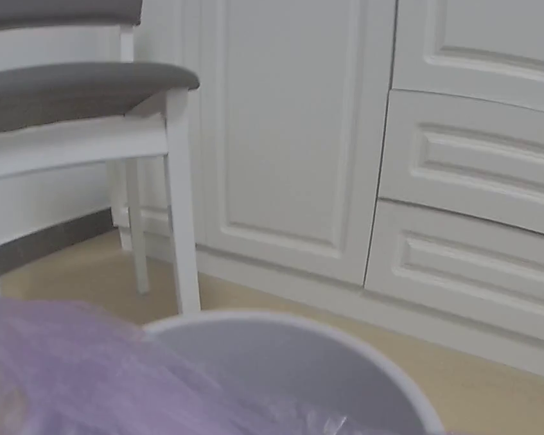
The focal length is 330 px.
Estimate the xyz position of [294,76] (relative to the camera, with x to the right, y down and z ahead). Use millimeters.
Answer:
(40, -260, 615)

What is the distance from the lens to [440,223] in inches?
20.95

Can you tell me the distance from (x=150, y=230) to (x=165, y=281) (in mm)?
173

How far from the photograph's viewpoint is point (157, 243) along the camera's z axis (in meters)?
0.932

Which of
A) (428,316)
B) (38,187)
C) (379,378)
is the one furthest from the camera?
(38,187)

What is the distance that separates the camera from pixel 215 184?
766mm

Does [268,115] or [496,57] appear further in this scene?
[268,115]

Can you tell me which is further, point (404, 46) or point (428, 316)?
point (428, 316)

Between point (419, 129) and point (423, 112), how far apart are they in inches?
1.11

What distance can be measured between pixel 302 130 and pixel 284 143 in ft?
0.146

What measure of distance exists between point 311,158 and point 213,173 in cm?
24.2

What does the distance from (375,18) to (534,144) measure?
1.034ft

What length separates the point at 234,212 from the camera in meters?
0.759

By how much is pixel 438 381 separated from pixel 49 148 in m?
0.633

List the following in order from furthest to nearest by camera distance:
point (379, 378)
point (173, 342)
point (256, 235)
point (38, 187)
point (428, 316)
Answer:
point (38, 187), point (256, 235), point (428, 316), point (173, 342), point (379, 378)

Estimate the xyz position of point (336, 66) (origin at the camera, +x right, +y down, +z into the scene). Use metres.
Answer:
(0.109, -0.264, 0.571)

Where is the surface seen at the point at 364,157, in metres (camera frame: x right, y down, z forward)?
(0.159, -0.107, 0.581)

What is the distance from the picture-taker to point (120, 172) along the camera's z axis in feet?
3.090

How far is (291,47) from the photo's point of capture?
23.79 inches

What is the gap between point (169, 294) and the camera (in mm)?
762

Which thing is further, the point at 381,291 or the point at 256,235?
the point at 256,235

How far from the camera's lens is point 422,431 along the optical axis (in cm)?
14.3

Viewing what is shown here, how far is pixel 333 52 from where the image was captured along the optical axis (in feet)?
1.867
